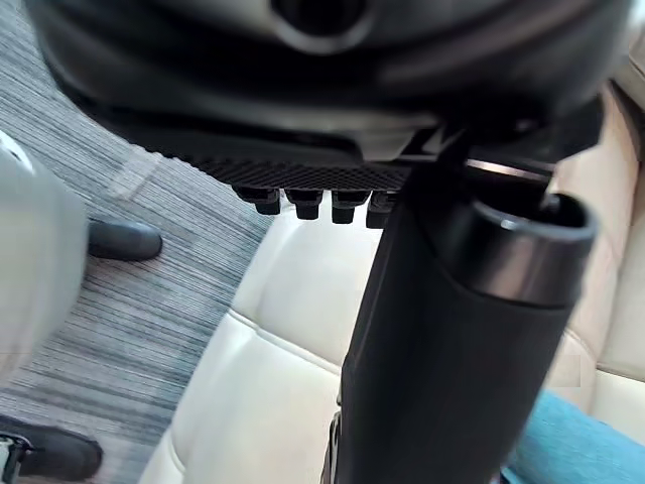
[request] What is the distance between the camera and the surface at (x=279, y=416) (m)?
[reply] ~0.303 m
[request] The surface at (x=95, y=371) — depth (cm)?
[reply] ~54.3 cm
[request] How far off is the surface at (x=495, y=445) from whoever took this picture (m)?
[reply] ~0.053 m
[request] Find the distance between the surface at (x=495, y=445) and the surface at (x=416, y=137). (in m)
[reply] ~0.055 m
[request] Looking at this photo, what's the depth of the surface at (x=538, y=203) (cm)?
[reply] ~5.4 cm
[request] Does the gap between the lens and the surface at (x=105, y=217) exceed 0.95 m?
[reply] no
